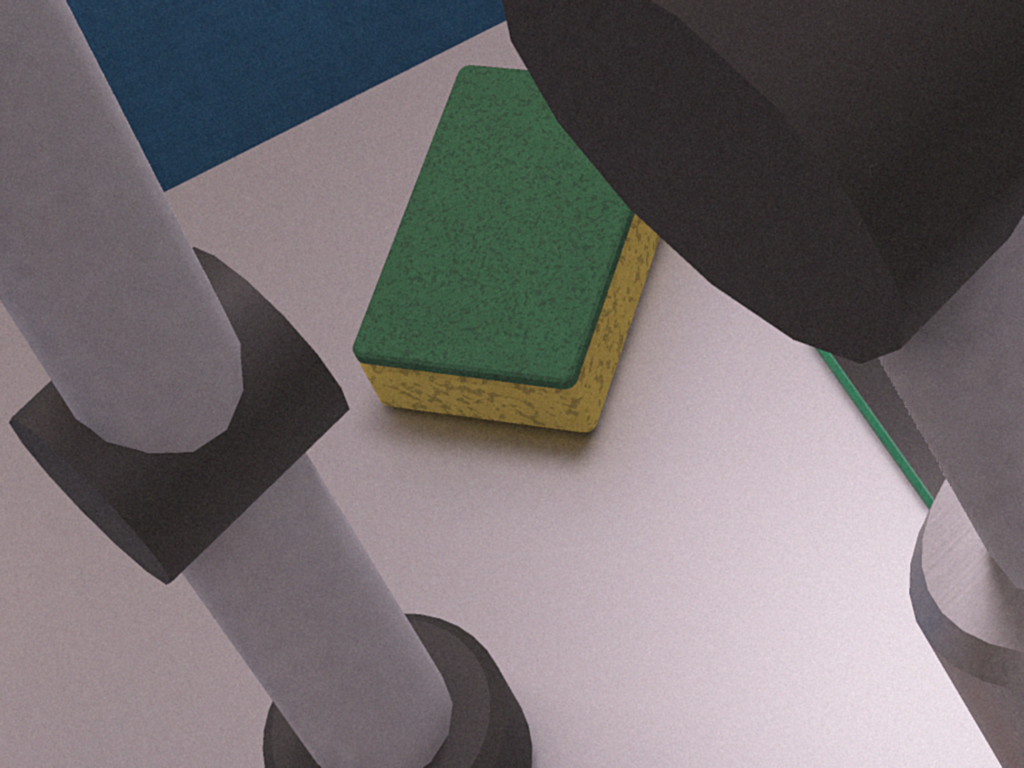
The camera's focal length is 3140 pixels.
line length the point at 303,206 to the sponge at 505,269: 0.105 m
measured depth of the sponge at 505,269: 0.967 m
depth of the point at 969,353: 0.324 m
